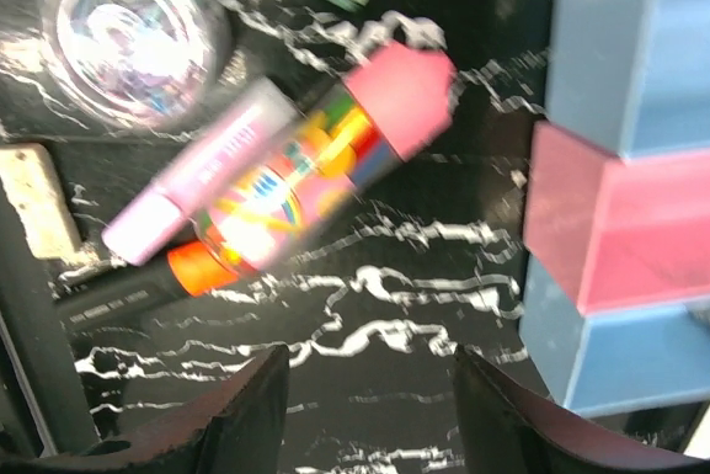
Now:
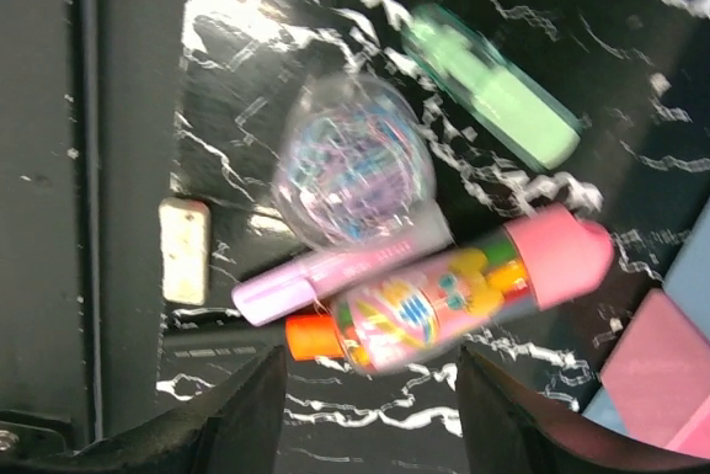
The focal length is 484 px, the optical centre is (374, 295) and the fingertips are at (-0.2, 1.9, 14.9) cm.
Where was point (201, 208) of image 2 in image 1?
[33, 146]
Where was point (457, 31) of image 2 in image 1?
out of view
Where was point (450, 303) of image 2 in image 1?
[301, 170]
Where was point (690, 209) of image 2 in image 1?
[544, 18]
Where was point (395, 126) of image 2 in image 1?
out of view
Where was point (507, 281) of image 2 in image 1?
[352, 132]
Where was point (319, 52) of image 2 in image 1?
out of view
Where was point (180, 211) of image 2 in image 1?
[9, 151]
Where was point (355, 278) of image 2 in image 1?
[213, 184]
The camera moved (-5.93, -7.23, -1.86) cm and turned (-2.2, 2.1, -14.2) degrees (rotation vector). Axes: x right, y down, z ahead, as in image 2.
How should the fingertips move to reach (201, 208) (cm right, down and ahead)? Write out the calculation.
In image 1: (33, 146)
Lens distortion: small
Corrected for the turn = (33, 146) rotated by (2.2, -2.1, 14.2) degrees = (52, 36)
Disparity in y = 36 - 208 = -172 px
Pixels from centre = 36 - 295 = -259 px
Depth = (focal length × move down - pixels from centre × move ahead) / disparity = (484 × (-7.23) - (-259) × (-1.86)) / (-172) = (-3499.32 - 481.74) / (-172) = -3981.06 / (-172) = 23.1 cm
Right of the camera = (x - centre x) × depth / focal length = (201 - 374) × 23.1 / 484 = -8.3 cm
Down from the camera = (y - centre y) × depth / focal length = (208 - 295) × 23.1 / 484 = -4.2 cm
Offset = (right, down, depth) - fingertips = (-8.3, -4.2, 23.1) - (-0.2, 1.9, 14.9) = (-8.1, -6.1, 8.2) cm
Between the fingers? no
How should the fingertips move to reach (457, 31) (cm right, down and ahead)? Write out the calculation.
In image 1: out of view, so can't triangulate
Depth by eye ≈ 18.6 cm
Right of the camera ≈ 3.2 cm
Down from the camera ≈ -10.3 cm
Offset = (right, down, depth) - fingertips = (3.2, -10.3, 18.6) - (-0.2, 1.9, 14.9) = (3.4, -12.2, 3.7) cm
Between the fingers? no
